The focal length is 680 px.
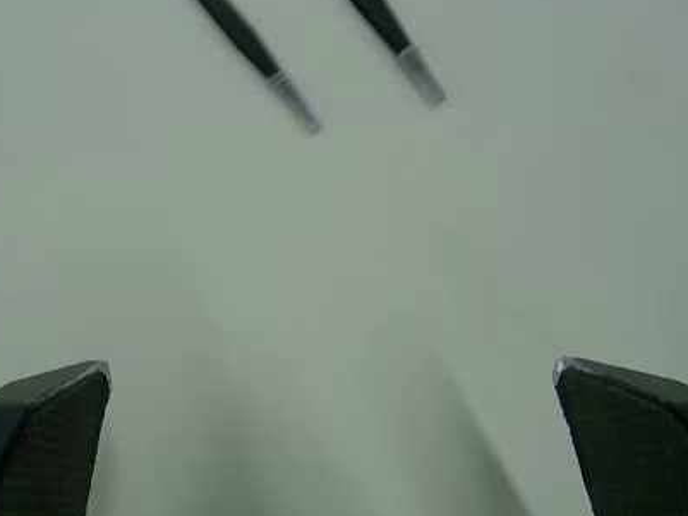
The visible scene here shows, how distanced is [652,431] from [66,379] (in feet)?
0.232

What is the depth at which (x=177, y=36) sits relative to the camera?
0.190 metres

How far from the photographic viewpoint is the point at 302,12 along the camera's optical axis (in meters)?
0.204

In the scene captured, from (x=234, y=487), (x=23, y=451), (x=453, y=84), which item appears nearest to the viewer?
(x=23, y=451)

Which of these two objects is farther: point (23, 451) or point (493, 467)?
point (493, 467)

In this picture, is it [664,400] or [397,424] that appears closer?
[664,400]

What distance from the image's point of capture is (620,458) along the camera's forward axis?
0.086 m

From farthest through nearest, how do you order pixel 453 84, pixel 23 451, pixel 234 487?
pixel 453 84, pixel 234 487, pixel 23 451

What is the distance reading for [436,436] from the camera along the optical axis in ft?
0.419

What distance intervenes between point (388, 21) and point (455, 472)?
0.133 m

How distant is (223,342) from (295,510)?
35 mm

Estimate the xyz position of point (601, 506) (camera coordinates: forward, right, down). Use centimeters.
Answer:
(9.1, 3.4, 3.3)

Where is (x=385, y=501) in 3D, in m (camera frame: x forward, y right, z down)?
(0.119, 0.007, 0.044)

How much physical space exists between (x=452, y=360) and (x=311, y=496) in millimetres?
40

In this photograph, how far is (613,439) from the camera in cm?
8.7

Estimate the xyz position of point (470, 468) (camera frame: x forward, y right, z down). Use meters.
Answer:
(0.125, 0.023, 0.039)

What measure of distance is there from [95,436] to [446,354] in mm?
72

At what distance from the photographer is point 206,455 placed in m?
0.118

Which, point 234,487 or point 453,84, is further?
point 453,84

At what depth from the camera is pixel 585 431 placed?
9.6 centimetres

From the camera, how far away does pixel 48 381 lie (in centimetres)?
8.1

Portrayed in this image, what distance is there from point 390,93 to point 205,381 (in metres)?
0.099

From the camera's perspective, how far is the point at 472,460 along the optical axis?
0.125m
